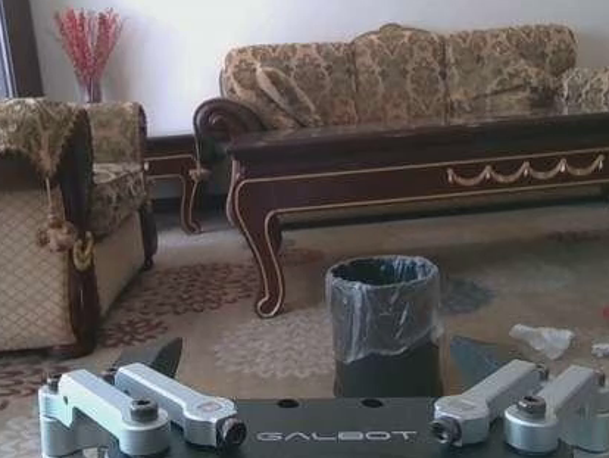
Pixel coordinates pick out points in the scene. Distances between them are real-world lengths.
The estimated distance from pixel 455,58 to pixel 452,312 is 7.1 ft.
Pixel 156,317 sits 5.8 ft from the camera.
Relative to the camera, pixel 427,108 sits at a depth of 10.8 ft.
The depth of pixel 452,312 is 5.3 ft.
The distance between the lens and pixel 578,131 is 5.4 ft.
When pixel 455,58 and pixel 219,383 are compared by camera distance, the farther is pixel 455,58.
